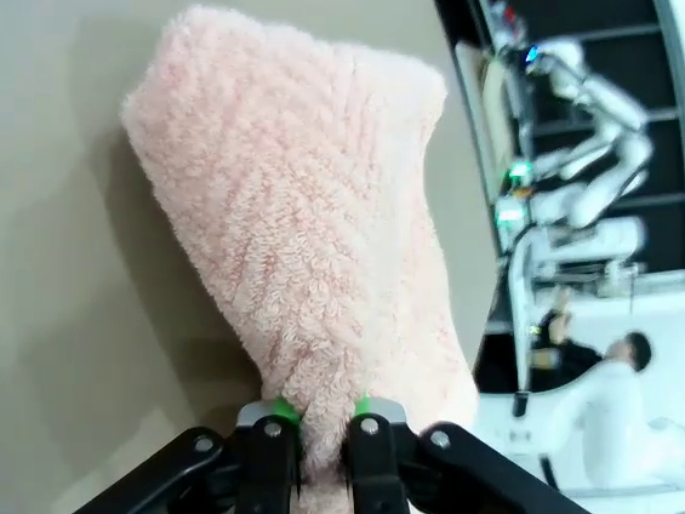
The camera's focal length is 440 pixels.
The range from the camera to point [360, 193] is 5.0 inches.
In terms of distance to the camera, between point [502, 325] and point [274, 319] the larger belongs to point [502, 325].
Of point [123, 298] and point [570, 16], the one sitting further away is point [570, 16].
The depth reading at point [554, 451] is 24.5 inches.
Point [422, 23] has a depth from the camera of 22.1 inches.
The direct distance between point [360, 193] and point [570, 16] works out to 179.7 inches.
